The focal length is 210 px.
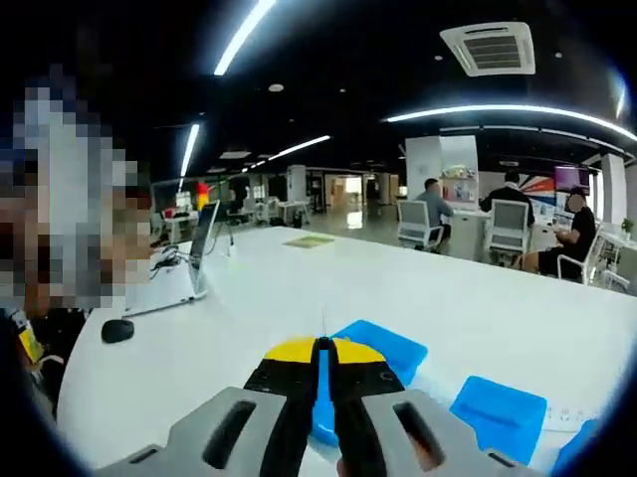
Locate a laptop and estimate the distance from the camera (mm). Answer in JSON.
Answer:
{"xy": [184, 278], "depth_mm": 575}

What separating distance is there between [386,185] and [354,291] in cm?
419.3

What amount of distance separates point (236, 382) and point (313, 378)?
0.251 m

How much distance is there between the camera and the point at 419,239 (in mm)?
2419

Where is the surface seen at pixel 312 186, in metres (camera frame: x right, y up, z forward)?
(-0.247, 1.236, 4.738)

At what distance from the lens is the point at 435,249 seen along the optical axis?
254.2cm

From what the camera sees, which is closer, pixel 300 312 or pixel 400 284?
pixel 300 312

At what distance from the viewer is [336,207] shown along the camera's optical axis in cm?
464.5

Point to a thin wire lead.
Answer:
(321,320)

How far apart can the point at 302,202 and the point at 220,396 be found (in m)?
4.772

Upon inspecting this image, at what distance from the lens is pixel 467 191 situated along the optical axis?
2783mm

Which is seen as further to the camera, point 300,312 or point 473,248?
point 473,248

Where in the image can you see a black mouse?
(116,330)

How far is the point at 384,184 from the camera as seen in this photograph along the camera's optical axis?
169.93 inches

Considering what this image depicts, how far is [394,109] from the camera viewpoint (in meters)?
2.924

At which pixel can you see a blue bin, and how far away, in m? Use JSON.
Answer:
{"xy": [388, 348], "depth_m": 0.260}

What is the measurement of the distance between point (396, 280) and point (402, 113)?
3534 millimetres

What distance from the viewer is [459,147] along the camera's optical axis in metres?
2.812

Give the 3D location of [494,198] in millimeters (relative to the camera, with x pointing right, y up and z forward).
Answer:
(1783, 436, 1630)

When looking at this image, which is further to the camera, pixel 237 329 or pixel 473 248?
pixel 473 248

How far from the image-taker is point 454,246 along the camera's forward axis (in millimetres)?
2410
